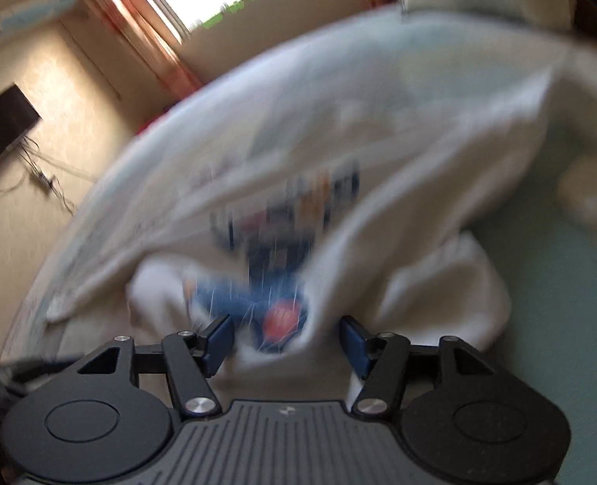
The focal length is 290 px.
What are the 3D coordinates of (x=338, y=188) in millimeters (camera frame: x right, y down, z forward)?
(31, -41, 218)

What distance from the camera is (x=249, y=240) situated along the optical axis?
246 mm

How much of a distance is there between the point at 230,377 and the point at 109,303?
29.7 centimetres

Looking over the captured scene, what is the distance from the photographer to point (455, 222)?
15.3 cm

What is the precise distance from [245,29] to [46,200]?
1.98m

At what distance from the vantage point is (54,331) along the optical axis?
389mm

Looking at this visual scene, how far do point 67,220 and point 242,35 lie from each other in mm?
1956

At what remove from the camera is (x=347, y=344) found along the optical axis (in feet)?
0.38

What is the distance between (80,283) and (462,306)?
23.72 inches

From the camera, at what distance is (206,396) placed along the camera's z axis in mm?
61

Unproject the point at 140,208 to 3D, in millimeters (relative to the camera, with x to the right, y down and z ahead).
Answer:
(-318, -71, 524)

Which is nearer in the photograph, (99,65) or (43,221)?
(43,221)

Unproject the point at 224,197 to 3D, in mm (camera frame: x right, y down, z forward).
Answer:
(-77, -47, 298)

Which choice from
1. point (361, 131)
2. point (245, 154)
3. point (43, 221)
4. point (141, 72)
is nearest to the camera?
point (361, 131)

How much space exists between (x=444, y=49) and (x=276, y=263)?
1.675 feet

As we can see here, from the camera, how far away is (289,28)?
6.077ft

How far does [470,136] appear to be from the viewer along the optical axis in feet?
0.58

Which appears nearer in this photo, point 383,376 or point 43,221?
point 383,376

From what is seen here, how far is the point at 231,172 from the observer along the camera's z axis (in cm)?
40.6

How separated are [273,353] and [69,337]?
41.0cm

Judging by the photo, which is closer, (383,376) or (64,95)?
(383,376)

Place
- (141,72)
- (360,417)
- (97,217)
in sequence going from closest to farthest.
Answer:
(360,417), (97,217), (141,72)

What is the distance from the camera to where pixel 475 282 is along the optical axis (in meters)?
0.12
